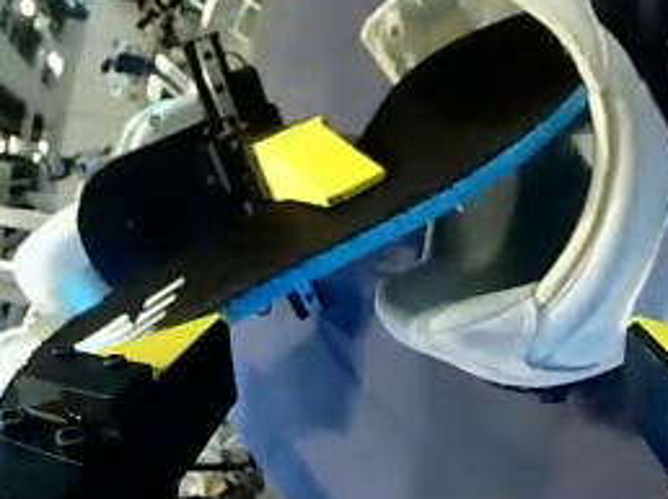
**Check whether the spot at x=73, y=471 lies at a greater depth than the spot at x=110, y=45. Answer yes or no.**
No.

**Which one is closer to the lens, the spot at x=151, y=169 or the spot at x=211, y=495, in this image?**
The spot at x=151, y=169.

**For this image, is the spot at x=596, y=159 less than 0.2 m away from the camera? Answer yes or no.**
Yes.

